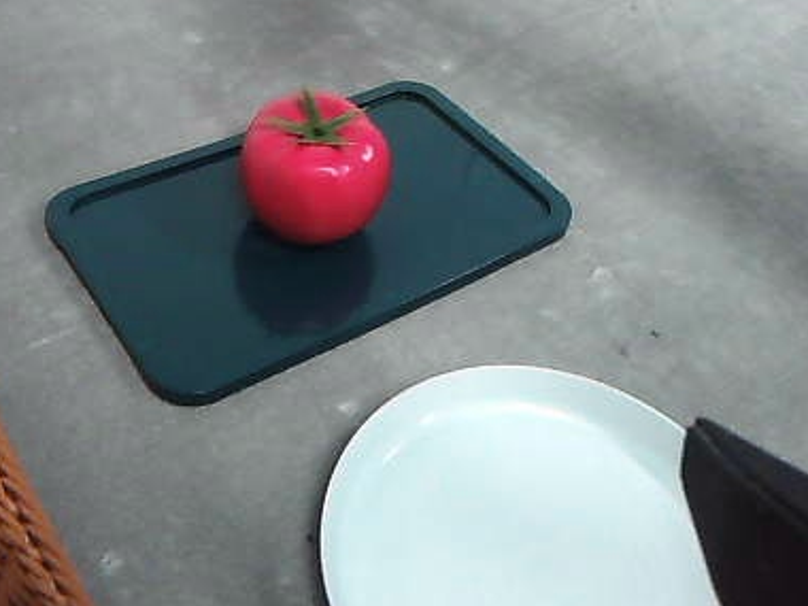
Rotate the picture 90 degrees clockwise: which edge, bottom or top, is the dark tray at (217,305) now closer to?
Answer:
top
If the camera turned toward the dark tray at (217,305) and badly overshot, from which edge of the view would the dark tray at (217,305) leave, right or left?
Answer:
right
